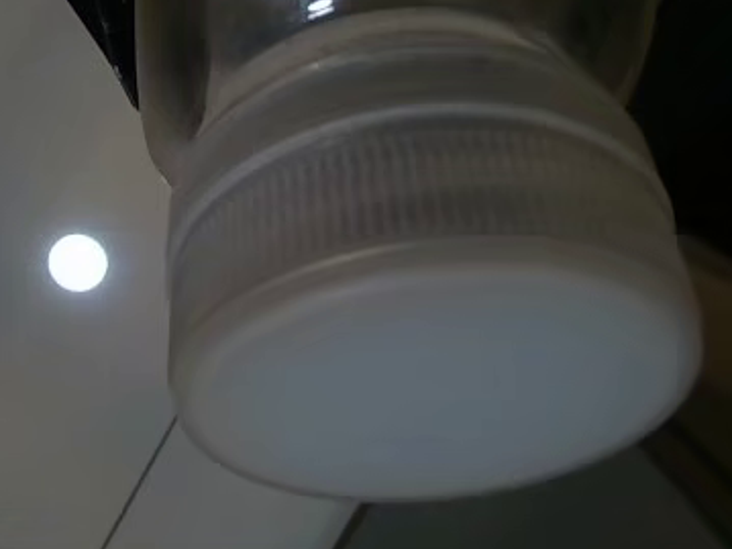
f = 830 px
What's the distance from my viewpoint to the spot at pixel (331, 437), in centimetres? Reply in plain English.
Estimated at 7.4 cm.
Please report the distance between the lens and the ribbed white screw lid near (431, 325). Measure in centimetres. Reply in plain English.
Around 6.3 cm.
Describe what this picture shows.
A dim, slightly blurry close-up shows a whitish round cap with a ribbed side on a clear plastic container, in front of a pale tiled surface with a bright round spot of light.
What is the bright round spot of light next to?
It is to the left of the whitish ribbed cap.
